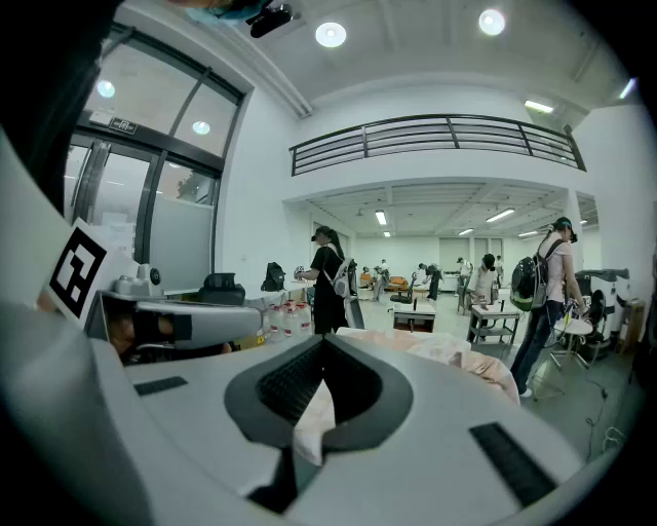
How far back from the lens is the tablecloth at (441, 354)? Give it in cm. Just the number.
56.4
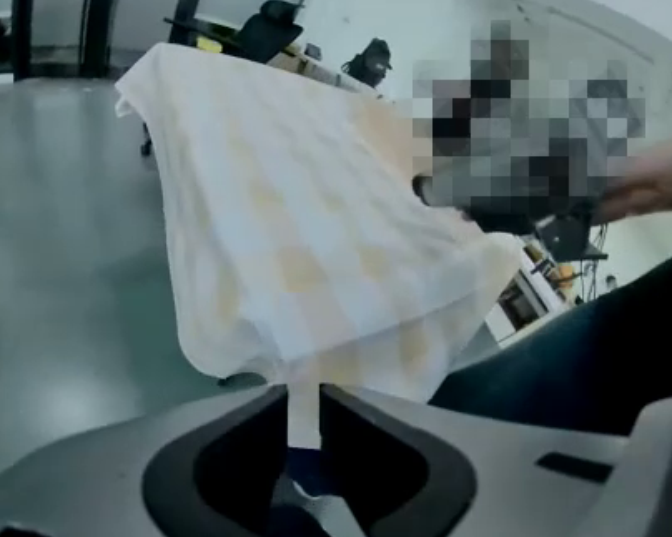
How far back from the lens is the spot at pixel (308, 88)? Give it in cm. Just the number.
47.1
